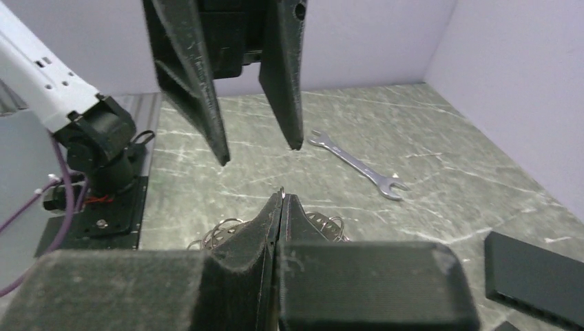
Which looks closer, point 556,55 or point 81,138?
point 81,138

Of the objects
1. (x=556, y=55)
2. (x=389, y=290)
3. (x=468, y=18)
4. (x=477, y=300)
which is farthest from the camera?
(x=468, y=18)

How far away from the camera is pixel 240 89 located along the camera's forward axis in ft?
2.402

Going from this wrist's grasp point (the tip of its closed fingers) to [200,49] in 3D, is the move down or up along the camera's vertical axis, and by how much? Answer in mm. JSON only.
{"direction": "up", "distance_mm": 78}

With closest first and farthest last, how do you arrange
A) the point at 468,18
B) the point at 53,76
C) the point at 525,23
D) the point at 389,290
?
1. the point at 389,290
2. the point at 53,76
3. the point at 525,23
4. the point at 468,18

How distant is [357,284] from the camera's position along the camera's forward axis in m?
0.031

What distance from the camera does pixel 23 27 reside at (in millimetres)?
343

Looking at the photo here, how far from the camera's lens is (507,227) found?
0.482 metres

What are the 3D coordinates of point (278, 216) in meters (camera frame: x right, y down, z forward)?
(-0.007, 0.019, 0.110)

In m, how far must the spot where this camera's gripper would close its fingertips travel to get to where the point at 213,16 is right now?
0.124

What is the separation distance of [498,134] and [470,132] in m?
0.054

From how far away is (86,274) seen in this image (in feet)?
0.105

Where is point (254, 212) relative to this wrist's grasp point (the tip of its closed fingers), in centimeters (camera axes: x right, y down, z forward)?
(-6.2, 5.8, 32.2)

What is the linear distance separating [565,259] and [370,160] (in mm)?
321

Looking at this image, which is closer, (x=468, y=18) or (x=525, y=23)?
(x=525, y=23)

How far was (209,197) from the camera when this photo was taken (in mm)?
488

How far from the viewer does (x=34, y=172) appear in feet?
1.627

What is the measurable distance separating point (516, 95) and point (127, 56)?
816 mm

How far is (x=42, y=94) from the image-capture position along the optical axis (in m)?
0.346

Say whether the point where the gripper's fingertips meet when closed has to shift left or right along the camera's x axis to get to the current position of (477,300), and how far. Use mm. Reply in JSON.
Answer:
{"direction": "right", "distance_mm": 243}

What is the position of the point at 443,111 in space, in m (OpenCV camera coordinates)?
(0.360, -0.130, 0.735)

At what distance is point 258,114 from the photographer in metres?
0.673

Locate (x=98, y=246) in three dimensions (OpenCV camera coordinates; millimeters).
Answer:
(-274, 113, 407)

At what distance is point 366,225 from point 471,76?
0.492m

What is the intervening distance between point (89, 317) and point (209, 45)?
0.195 m

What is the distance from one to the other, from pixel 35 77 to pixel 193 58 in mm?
312
